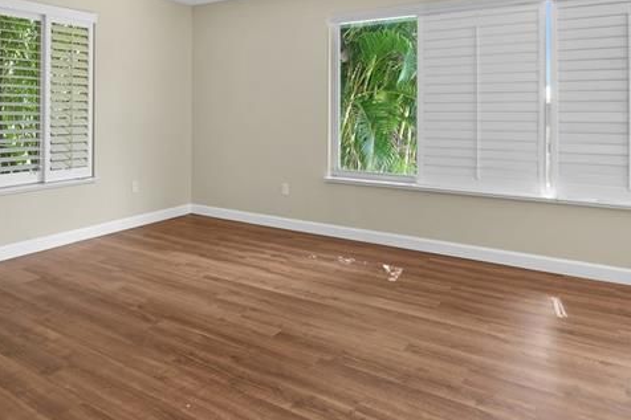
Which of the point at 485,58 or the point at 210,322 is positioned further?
the point at 485,58

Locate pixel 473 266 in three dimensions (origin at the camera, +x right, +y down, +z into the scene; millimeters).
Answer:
(1234, 409, 4371)

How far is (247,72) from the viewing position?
17.6ft

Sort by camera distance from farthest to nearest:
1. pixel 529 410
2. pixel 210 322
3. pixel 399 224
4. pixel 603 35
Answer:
pixel 399 224 > pixel 603 35 > pixel 210 322 > pixel 529 410

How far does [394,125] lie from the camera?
5082 millimetres

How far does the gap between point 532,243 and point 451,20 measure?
1.97 m

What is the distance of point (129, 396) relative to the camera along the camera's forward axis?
224cm

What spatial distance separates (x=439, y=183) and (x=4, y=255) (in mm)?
3828

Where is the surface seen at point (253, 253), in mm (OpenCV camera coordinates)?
(-588, 354, 4485)

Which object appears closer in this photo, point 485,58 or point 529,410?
point 529,410

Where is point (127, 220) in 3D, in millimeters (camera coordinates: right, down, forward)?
(-2039, 92, 5153)

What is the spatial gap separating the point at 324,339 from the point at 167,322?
925 millimetres

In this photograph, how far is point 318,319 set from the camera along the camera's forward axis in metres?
3.18

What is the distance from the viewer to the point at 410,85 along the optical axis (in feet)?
15.9

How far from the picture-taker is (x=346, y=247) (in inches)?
190

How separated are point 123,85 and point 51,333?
2.93 meters

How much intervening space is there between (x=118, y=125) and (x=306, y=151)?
6.54 ft

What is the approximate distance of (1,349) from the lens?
256 centimetres

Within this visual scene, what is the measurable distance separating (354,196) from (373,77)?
1.25 m

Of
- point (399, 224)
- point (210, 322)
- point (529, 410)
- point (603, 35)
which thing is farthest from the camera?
point (399, 224)

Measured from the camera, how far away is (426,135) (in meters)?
4.63

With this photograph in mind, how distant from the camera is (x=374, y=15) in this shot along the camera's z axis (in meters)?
4.63
